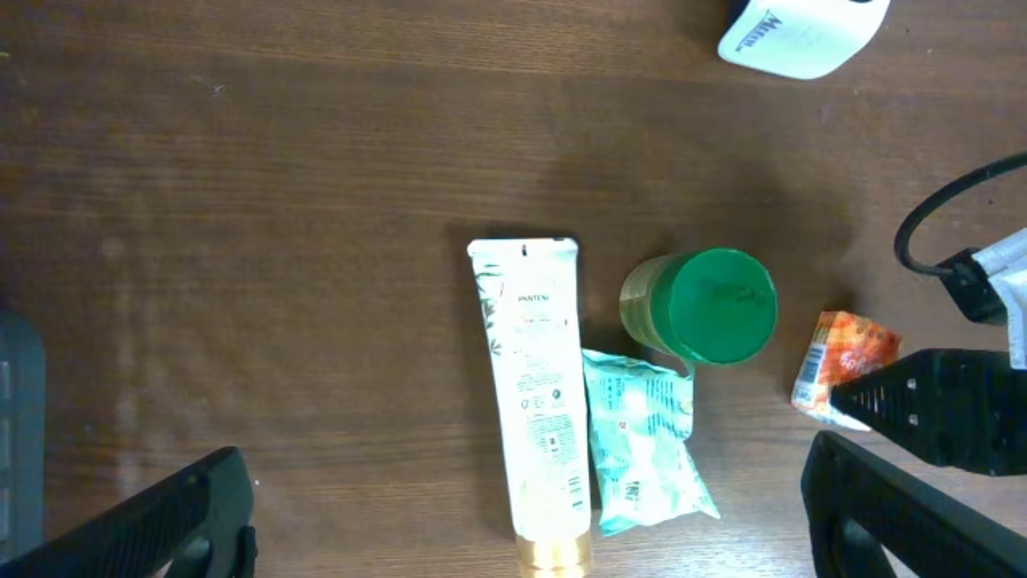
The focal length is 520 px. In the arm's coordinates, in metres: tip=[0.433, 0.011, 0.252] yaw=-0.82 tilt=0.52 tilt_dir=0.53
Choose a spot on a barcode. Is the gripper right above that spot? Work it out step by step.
Barcode: at (814, 358)
Spot straight below the gripper: (464, 359)
Gap right in the image ≈ 0.255 m
Gap up in the image ≈ 0.000 m
Image right, in the arm's axes = (cos(yaw), sin(yaw)) = (cos(-0.82), sin(-0.82)) = (0.682, -0.731)
Image up, in the arm's axes = (-sin(yaw), cos(yaw)) = (0.731, 0.682)
Move = gap right × image right + gap up × image up = 0.255 × (0.682, -0.731) + 0.000 × (0.731, 0.682) = (0.174, -0.186) m
Target = tip + move = (0.433, 0.011) + (0.174, -0.186) = (0.607, -0.175) m
Distance to move = √(0.174² + (-0.186)²) = 0.255 m
Lined up (within 0.02 m)? 0.255 ≥ 0.02, so no
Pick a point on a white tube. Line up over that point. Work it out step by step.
White tube: at (525, 267)
Spot straight below the gripper: (464, 359)
Gap right in the image ≈ 0.038 m
Gap up in the image ≈ 0.061 m
Image right, in the arm's axes = (cos(yaw), sin(yaw)) = (cos(-0.82), sin(-0.82)) = (0.682, -0.731)
Image up, in the arm's axes = (-sin(yaw), cos(yaw)) = (0.731, 0.682)
Move = gap right × image right + gap up × image up = 0.038 × (0.682, -0.731) + 0.061 × (0.731, 0.682) = (0.071, 0.014) m
Target = tip + move = (0.433, 0.011) + (0.071, 0.014) = (0.504, 0.025) m
Distance to move = √(0.071² + 0.014²) = 0.072 m
Lined up before moving (within 0.02 m)? 0.072 ≥ 0.02, so no
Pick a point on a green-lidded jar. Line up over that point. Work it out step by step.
Green-lidded jar: at (697, 296)
Spot straight below the gripper: (464, 359)
Gap right in the image ≈ 0.126 m
Gap up in the image ≈ 0.041 m
Image right, in the arm's axes = (cos(yaw), sin(yaw)) = (cos(-0.82), sin(-0.82)) = (0.682, -0.731)
Image up, in the arm's axes = (-sin(yaw), cos(yaw)) = (0.731, 0.682)
Move = gap right × image right + gap up × image up = 0.126 × (0.682, -0.731) + 0.041 × (0.731, 0.682) = (0.116, -0.064) m
Target = tip + move = (0.433, 0.011) + (0.116, -0.064) = (0.549, -0.053) m
Distance to move = √(0.116² + (-0.064)²) = 0.132 m
Lined up before moving (within 0.02 m)? 0.132 ≥ 0.02, so no
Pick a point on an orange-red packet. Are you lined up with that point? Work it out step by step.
Orange-red packet: at (854, 345)
Spot straight below the gripper: (464, 359)
Gap right in the image ≈ 0.276 m
Gap up in the image ≈ 0.010 m
Image right, in the arm's axes = (cos(yaw), sin(yaw)) = (cos(-0.82), sin(-0.82)) = (0.682, -0.731)
Image up, in the arm's axes = (-sin(yaw), cos(yaw)) = (0.731, 0.682)
Move = gap right × image right + gap up × image up = 0.276 × (0.682, -0.731) + 0.010 × (0.731, 0.682) = (0.196, -0.195) m
Target = tip + move = (0.433, 0.011) + (0.196, -0.195) = (0.629, -0.184) m
Distance to move = √(0.196² + (-0.195)²) = 0.276 m
Lined up (within 0.02 m)? 0.276 ≥ 0.02, so no
